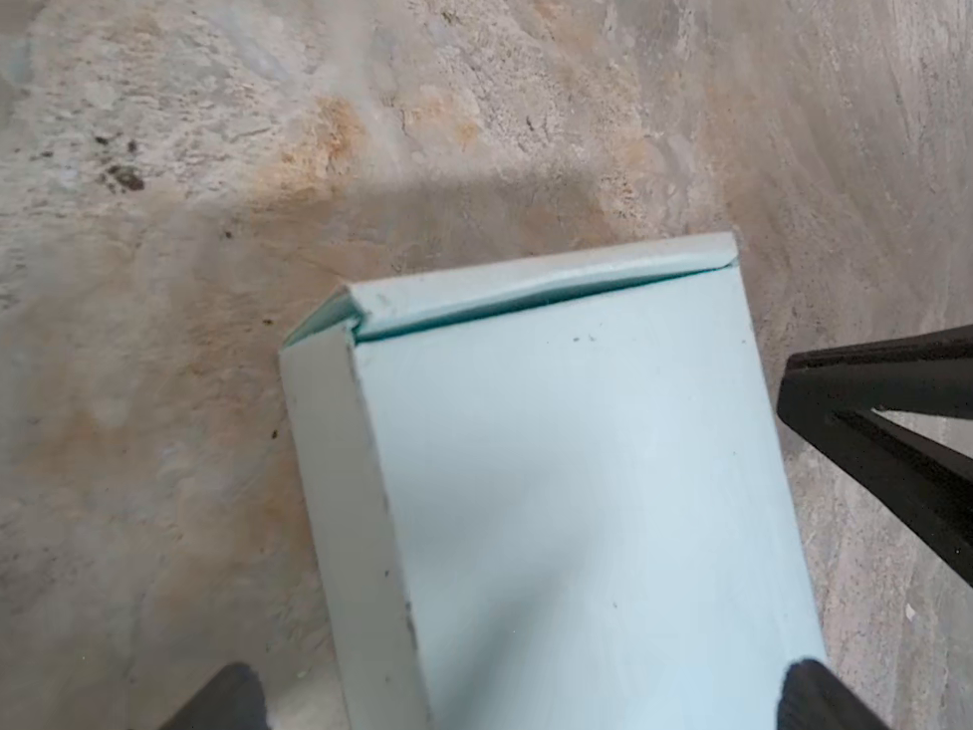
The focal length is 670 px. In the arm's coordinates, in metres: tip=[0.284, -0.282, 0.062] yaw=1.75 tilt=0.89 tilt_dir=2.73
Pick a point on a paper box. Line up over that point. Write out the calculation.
Paper box: at (536, 438)
Going straight down, the gripper lands at: (461, 676)
Gap right in the picture ~ 0.014 m
Gap up in the picture ~ 0.035 m
Picture right, in the arm's axes = (cos(yaw), sin(yaw)) = (cos(1.75), sin(1.75)) = (-0.178, 0.984)
Picture up, in the arm's axes = (-sin(yaw), cos(yaw)) = (-0.984, -0.178)
Move = gap right * picture right + gap up * picture up = 0.014 * (-0.178, 0.984) + 0.035 * (-0.984, -0.178) = (-0.037, 0.008) m
Target = tip + move = (0.284, -0.282) + (-0.037, 0.008) = (0.247, -0.274) m
Length of the move = sqrt((-0.037)**2 + 0.008**2) = 0.038 m
Already lined up (within 0.02 m)? 0.038 >= 0.02, so no
